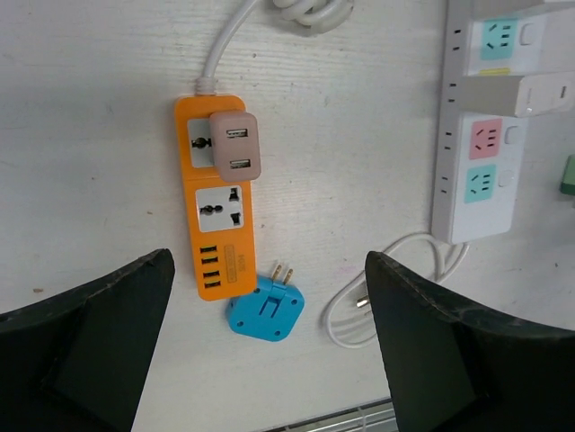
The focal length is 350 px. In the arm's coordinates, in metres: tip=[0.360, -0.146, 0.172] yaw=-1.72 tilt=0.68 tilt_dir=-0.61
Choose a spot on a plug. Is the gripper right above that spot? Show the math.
Plug: at (234, 128)
Spot straight below the gripper: (217, 197)
Gap right in the image: about 0.004 m
Gap up in the image: about 0.051 m
Image right, in the arm's axes = (cos(yaw), sin(yaw)) = (cos(-1.72), sin(-1.72)) = (-0.149, -0.989)
Image up, in the arm's axes = (-sin(yaw), cos(yaw)) = (0.989, -0.149)
Move = gap right * image right + gap up * image up = 0.004 * (-0.149, -0.989) + 0.051 * (0.989, -0.149) = (0.050, -0.012) m
Goal = tip + move = (0.360, -0.146) + (0.050, -0.012) = (0.410, -0.158) m
Distance to move = sqrt(0.050^2 + (-0.012)^2) = 0.051 m
Lined up (within 0.02 m)? 0.051 >= 0.02, so no
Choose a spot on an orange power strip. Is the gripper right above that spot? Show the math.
Orange power strip: at (220, 218)
Spot straight below the gripper: (217, 197)
Gap right in the image: about 0.002 m
Gap up in the image: about -0.017 m
Image right, in the arm's axes = (cos(yaw), sin(yaw)) = (cos(-1.72), sin(-1.72)) = (-0.149, -0.989)
Image up, in the arm's axes = (-sin(yaw), cos(yaw)) = (0.989, -0.149)
Move = gap right * image right + gap up * image up = 0.002 * (-0.149, -0.989) + (-0.017) * (0.989, -0.149) = (-0.017, 0.001) m
Goal = tip + move = (0.360, -0.146) + (-0.017, 0.001) = (0.343, -0.145) m
Distance to move = sqrt((-0.017)^2 + 0.001^2) = 0.017 m
Lined up (within 0.02 m)? 0.017 < 0.02, so yes
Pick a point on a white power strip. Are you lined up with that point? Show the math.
White power strip: at (480, 146)
Spot straight below the gripper: (217, 197)
Gap right in the image: about 0.238 m
Gap up in the image: about 0.031 m
Image right, in the arm's axes = (cos(yaw), sin(yaw)) = (cos(-1.72), sin(-1.72)) = (-0.149, -0.989)
Image up, in the arm's axes = (-sin(yaw), cos(yaw)) = (0.989, -0.149)
Move = gap right * image right + gap up * image up = 0.238 * (-0.149, -0.989) + 0.031 * (0.989, -0.149) = (-0.005, -0.240) m
Goal = tip + move = (0.360, -0.146) + (-0.005, -0.240) = (0.355, -0.386) m
Distance to move = sqrt((-0.005)^2 + (-0.240)^2) = 0.240 m
Lined up (within 0.02 m)? 0.240 >= 0.02, so no
